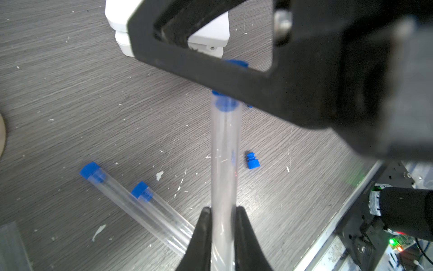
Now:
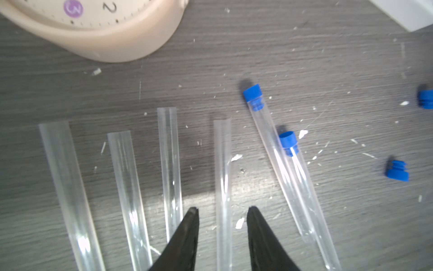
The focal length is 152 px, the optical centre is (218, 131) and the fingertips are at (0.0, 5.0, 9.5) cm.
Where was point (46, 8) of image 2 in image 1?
out of view
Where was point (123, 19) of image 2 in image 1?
out of view
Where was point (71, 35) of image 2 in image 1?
out of view
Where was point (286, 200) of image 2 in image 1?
[163, 242]
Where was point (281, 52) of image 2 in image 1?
[113, 126]
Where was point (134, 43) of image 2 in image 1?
out of view
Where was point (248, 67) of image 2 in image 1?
[86, 151]
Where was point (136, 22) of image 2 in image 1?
out of view
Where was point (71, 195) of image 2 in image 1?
out of view
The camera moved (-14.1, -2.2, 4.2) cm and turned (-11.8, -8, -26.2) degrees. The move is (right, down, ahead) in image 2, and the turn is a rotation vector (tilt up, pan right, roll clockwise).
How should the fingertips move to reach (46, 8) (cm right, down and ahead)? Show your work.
Match in image 1: out of view, so can't triangulate
Estimated depth ~ 8.8 cm
Right of the camera ~ -10.0 cm
Down from the camera ~ -6.7 cm
From the fingertips = (right, down, depth) - fingertips = (-10.0, -6.7, 8.8) - (0.0, 5.0, 9.5) = (-10.0, -11.7, -0.7) cm
If I closed now, would that point be between the fingertips? no
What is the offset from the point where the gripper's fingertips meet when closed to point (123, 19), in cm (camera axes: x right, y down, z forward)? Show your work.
Match in image 1: out of view, so can't triangulate
Estimated depth ~ 9.6 cm
Right of the camera ~ -6.1 cm
Down from the camera ~ -6.7 cm
From the fingertips = (right, down, depth) - fingertips = (-6.1, -6.7, 9.6) - (0.0, 5.0, 9.5) = (-6.1, -11.7, 0.1) cm
If I closed now, would that point be between the fingertips? no
